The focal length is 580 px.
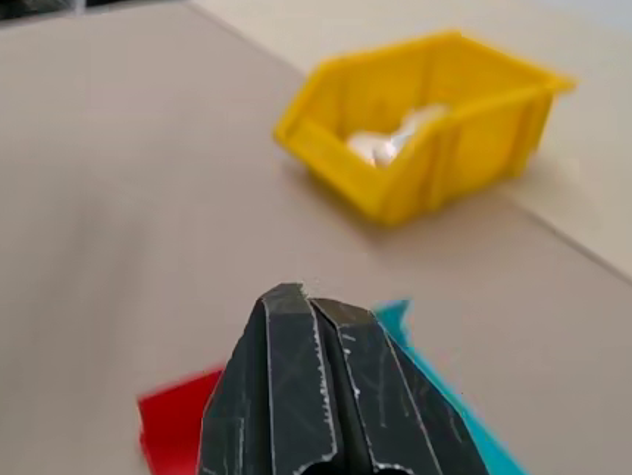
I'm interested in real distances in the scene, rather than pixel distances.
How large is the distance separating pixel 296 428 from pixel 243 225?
0.332 meters

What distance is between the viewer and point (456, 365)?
30.0cm

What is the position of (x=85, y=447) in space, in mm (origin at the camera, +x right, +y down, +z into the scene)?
(-102, 94, 245)

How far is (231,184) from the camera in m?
0.425

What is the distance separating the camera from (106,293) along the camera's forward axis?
0.327m

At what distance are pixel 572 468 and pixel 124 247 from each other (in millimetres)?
274

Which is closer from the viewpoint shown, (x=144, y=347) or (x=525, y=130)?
(x=144, y=347)

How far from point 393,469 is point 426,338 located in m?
0.263

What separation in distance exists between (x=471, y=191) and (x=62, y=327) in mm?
291

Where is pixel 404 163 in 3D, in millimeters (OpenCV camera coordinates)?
(55, -46, 372)

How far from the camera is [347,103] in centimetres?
45.7

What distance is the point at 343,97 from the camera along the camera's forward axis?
45.2cm

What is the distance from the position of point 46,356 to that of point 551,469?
0.248 m

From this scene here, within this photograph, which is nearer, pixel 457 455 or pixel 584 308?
pixel 457 455

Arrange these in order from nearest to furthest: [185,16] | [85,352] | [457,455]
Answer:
[457,455] < [85,352] < [185,16]

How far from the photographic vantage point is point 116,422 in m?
0.256

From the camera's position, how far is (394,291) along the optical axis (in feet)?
1.118

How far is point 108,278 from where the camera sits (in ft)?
1.109

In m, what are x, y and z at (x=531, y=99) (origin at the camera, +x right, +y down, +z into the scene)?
(0.143, -0.092, 0.405)

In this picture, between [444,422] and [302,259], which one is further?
[302,259]

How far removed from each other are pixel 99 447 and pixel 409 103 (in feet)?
1.186

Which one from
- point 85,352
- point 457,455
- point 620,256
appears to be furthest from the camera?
point 620,256

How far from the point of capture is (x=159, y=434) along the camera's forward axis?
24.7 centimetres
